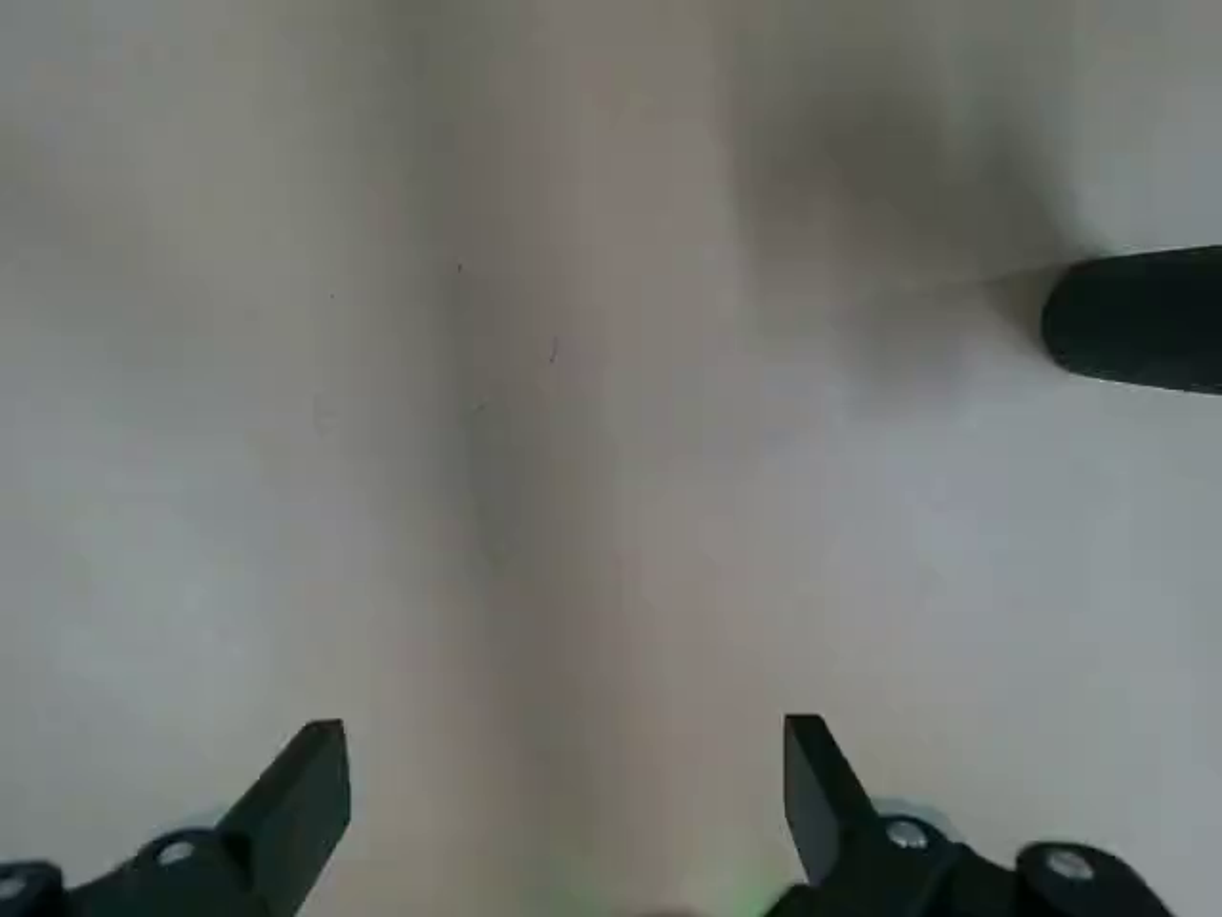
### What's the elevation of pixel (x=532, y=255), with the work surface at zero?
It's 0 cm up.

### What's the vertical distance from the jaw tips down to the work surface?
The tips are 46 cm up.

